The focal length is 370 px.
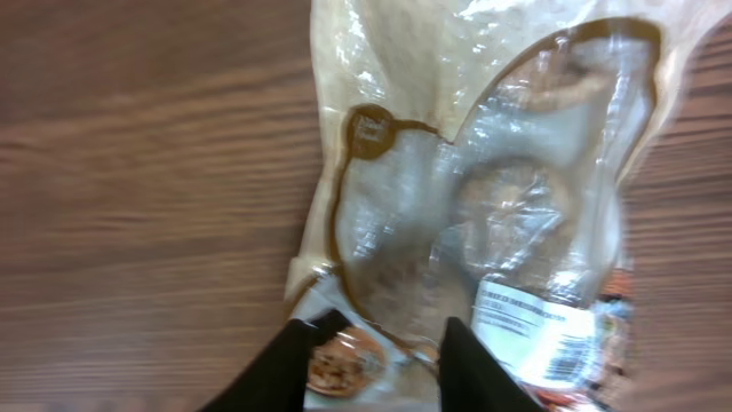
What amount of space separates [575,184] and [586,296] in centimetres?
4.2

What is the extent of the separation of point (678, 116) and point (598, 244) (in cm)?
5.9

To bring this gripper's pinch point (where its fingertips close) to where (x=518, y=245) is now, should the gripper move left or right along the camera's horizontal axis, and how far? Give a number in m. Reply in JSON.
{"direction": "right", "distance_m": 0.060}

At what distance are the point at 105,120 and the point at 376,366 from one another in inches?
6.66

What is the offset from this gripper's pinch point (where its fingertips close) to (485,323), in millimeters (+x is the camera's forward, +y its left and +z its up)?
(49, -47, -12)

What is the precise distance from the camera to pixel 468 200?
0.494ft

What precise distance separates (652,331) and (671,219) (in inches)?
2.04

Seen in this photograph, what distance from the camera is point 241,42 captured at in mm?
158

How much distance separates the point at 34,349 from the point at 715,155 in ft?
1.162

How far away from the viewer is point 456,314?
0.499 feet

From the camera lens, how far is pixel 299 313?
0.157 m

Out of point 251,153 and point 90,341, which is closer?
point 251,153

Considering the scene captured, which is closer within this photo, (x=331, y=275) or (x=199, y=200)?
(x=331, y=275)

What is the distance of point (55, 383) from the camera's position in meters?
0.220

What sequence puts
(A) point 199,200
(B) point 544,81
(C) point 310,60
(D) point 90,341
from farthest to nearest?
(D) point 90,341 → (A) point 199,200 → (C) point 310,60 → (B) point 544,81

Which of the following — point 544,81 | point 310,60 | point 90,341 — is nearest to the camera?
point 544,81

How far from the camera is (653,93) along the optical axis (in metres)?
0.140

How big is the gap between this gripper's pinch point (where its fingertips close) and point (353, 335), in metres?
0.062

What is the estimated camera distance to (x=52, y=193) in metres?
0.190

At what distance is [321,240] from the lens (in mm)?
153

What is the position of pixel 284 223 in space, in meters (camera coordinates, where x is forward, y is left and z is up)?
(0.176, 0.039, -0.008)

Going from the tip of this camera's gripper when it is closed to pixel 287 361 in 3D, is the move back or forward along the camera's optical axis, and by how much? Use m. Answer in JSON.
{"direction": "back", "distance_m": 0.023}

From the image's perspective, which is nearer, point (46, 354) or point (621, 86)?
point (621, 86)

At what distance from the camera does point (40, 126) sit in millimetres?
181

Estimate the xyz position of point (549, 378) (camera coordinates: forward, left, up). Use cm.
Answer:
(14.3, -7.1, -6.6)

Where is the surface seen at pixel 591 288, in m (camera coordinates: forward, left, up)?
(0.138, -0.084, -0.031)

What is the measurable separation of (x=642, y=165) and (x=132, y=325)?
0.851 feet
